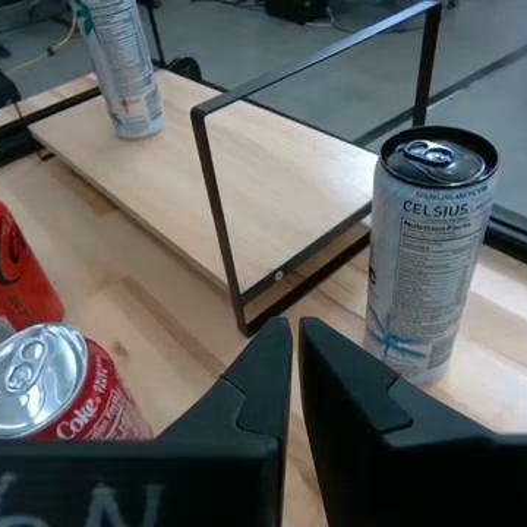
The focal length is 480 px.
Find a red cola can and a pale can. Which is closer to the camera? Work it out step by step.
Red cola can: pixel (46, 393), depth ~ 19.1 cm
Pale can: pixel (436, 166), depth ~ 21.7 cm
Depths: 19.1 < 21.7
Answer: red cola can
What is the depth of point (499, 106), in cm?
220.2
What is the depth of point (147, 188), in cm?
43.8
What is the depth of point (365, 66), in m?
2.71
